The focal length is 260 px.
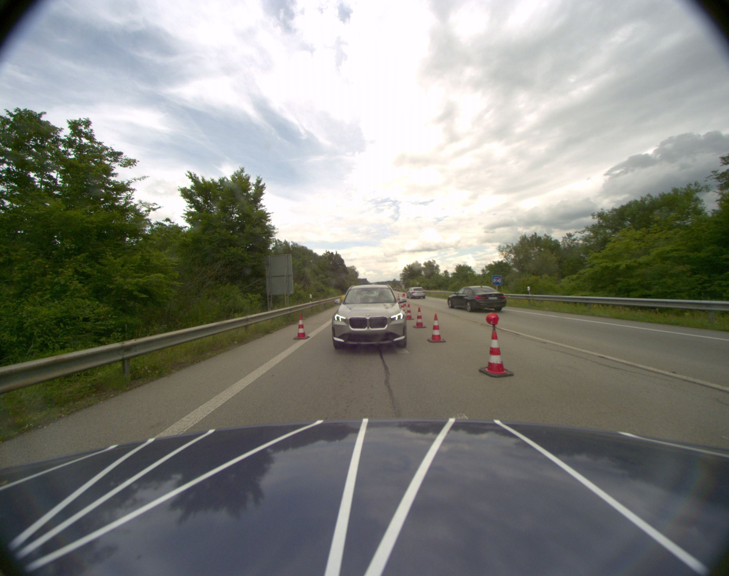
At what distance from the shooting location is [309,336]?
855 centimetres

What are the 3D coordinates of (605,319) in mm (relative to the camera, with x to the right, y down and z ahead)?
(9739, 1161, 10394)

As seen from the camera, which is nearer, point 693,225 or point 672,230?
point 693,225

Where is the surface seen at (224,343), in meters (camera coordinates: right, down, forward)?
(-4.06, 1.50, 7.34)

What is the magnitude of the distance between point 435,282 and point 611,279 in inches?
2244

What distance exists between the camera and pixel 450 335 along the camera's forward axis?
8.47 meters

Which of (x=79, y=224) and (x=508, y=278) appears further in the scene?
(x=508, y=278)

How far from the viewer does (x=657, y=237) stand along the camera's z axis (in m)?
14.8

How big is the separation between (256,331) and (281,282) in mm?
6563

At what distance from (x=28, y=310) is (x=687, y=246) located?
27173mm

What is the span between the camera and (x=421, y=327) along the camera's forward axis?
9.43 meters

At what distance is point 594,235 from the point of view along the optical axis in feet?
169

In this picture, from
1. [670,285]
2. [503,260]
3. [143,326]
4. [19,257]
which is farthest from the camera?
[503,260]

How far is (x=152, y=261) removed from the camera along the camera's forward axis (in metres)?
7.49

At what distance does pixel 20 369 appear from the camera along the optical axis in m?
4.25

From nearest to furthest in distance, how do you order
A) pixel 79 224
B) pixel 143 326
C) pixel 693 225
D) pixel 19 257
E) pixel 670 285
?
pixel 19 257
pixel 79 224
pixel 143 326
pixel 670 285
pixel 693 225

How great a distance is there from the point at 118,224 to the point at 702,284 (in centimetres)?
2466

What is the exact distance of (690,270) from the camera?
501 inches

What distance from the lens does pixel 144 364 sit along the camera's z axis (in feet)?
16.5

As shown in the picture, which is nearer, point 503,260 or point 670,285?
point 670,285

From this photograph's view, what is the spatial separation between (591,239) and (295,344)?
6642 centimetres

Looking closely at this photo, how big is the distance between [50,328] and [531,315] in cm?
1614

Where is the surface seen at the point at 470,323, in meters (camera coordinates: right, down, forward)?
(4.49, 1.39, 10.95)
